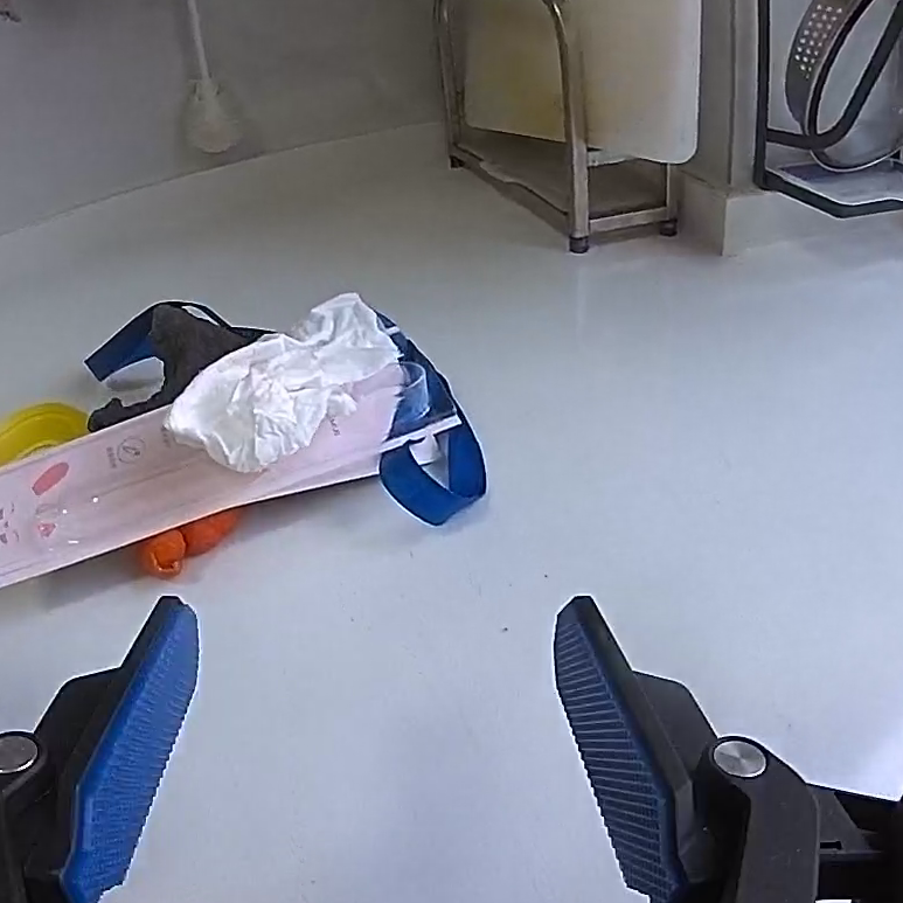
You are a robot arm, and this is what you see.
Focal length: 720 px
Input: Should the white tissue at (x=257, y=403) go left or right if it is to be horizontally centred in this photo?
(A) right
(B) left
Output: A
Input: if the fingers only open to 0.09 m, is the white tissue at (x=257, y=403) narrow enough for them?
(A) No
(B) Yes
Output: B
